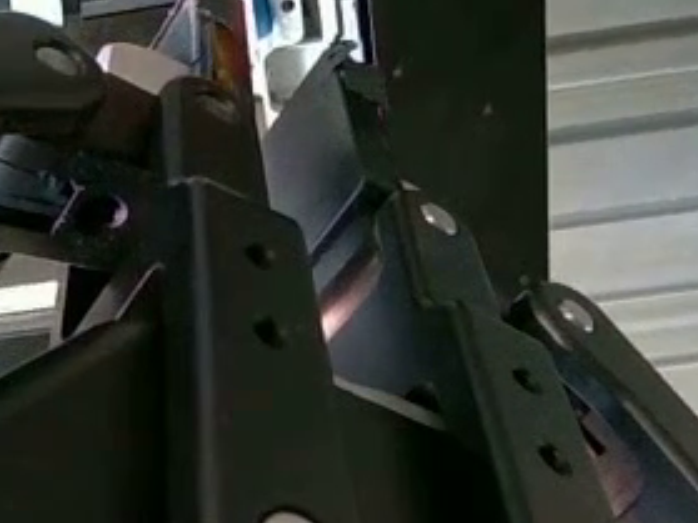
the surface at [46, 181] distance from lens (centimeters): 10.8
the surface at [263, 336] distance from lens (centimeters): 8.9
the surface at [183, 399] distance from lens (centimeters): 7.8
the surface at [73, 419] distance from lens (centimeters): 7.5
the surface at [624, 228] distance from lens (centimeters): 45.8
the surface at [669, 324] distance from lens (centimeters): 48.8
